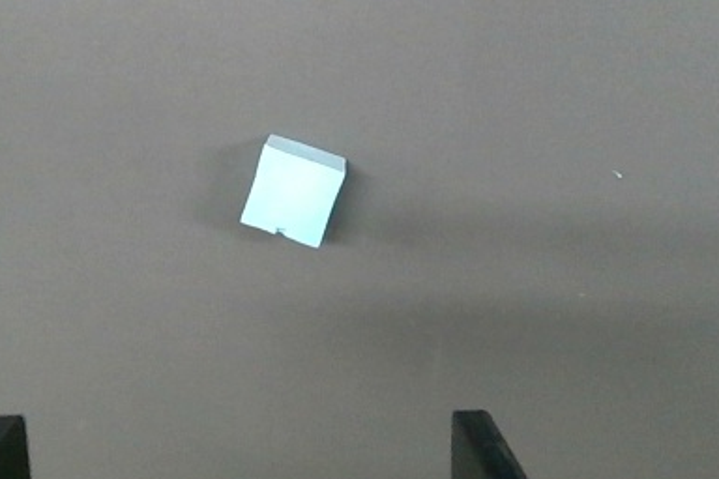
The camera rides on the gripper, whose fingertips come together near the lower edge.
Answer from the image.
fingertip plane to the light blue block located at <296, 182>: 36 centimeters
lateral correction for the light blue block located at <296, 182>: right
